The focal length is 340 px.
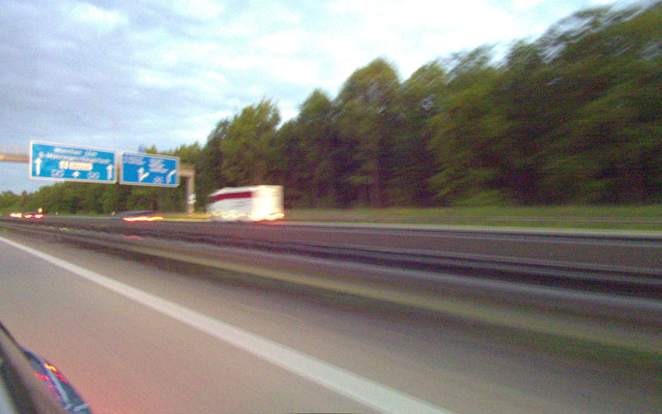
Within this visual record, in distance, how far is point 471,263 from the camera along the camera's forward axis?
482 cm

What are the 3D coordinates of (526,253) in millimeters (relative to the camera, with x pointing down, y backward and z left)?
(411, -3041, -1772)

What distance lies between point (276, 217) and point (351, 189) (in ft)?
59.9

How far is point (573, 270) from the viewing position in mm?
4222

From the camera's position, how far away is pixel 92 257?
1111 cm

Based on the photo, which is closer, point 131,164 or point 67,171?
point 67,171

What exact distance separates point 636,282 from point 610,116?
29447mm

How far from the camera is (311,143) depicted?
60802mm

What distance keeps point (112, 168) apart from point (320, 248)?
1958 inches

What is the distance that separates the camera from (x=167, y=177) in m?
52.4

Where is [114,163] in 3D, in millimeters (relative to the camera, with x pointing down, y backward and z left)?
(-5631, -47072, 28876)

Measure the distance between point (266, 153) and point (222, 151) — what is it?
33.5 feet

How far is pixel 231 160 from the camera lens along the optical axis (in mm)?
63933

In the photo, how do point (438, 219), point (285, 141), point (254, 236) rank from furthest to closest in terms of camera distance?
point (285, 141), point (438, 219), point (254, 236)

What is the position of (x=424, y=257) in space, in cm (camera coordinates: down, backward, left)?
(80, -545, -156)

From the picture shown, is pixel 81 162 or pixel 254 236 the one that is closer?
pixel 254 236

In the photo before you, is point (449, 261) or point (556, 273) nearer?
point (556, 273)

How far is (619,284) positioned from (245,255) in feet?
31.9

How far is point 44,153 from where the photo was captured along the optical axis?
41.4m

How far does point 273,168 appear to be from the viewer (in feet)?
215

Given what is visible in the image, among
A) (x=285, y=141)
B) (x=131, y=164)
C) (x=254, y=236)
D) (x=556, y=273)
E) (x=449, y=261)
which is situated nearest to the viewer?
(x=556, y=273)

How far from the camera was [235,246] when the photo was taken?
8625mm

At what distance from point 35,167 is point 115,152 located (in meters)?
9.78
